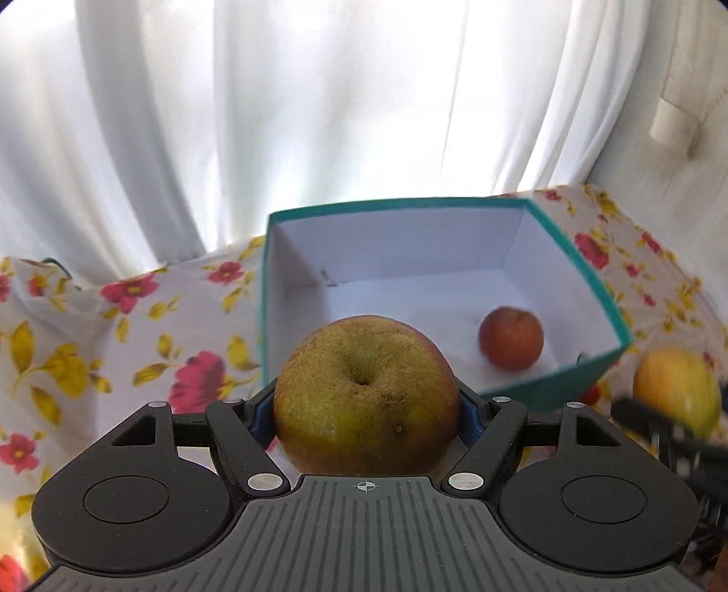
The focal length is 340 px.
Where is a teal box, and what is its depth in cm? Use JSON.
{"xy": [433, 264], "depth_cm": 39.4}
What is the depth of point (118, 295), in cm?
36.2
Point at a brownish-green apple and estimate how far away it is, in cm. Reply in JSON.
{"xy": [367, 397], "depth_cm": 9.7}
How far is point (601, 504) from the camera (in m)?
0.04
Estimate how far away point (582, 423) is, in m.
0.07
